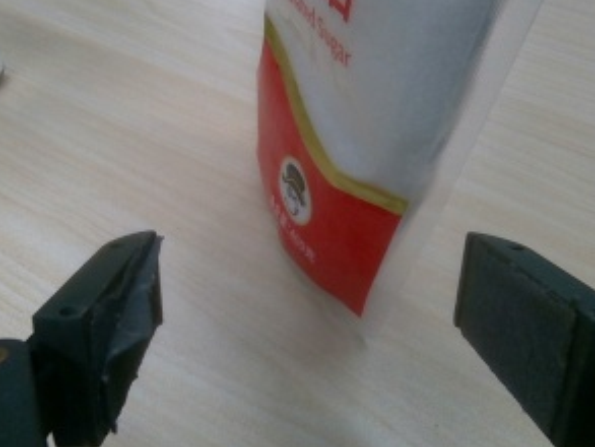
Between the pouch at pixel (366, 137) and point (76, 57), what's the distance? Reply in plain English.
The distance of the pouch at pixel (366, 137) from point (76, 57) is about 22.3 centimeters.
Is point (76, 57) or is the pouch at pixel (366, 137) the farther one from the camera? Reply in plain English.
Given point (76, 57) and the pouch at pixel (366, 137), the farther one from the lens is point (76, 57).
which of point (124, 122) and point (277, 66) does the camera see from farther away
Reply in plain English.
Depth comparison of point (124, 122) and point (277, 66): the farther is point (124, 122).
